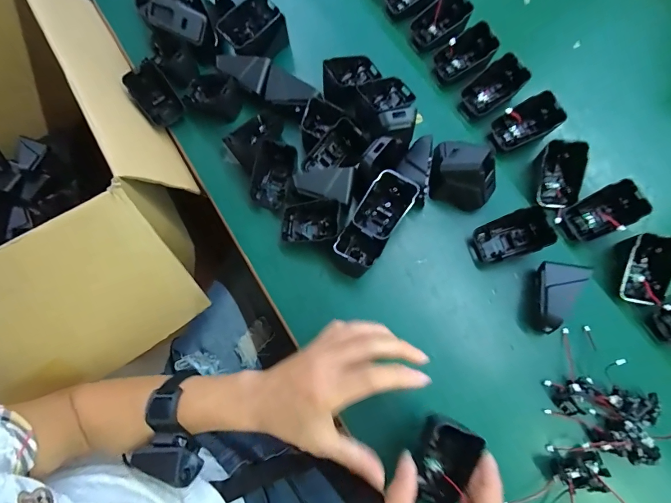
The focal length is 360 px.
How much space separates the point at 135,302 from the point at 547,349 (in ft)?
1.484

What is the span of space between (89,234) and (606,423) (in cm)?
53.6

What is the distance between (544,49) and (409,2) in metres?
0.423

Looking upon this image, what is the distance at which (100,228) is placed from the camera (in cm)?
36.2

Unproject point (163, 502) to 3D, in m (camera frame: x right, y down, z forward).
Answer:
(-0.173, 0.252, 0.341)

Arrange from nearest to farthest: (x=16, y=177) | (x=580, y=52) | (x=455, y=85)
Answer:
(x=455, y=85), (x=16, y=177), (x=580, y=52)

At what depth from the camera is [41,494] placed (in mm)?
264

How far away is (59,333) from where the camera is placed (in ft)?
1.239

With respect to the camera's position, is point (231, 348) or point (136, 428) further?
point (231, 348)

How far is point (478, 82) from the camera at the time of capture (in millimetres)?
448

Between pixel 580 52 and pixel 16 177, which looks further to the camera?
pixel 580 52

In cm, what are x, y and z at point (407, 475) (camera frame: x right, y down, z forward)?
(5.7, 17.8, 27.9)

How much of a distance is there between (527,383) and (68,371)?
0.491m

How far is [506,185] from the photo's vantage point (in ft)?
1.424

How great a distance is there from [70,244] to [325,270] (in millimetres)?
262

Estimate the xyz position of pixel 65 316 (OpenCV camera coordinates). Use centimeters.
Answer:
(-29.4, 7.2, 37.8)

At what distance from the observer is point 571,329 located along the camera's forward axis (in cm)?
36.6

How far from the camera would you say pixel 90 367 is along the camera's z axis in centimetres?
39.8

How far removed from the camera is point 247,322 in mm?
494

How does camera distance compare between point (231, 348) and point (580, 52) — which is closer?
point (231, 348)

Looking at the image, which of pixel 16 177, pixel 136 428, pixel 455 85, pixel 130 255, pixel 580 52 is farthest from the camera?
pixel 580 52

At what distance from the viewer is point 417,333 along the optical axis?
14.86 inches

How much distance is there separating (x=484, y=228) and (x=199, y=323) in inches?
15.29
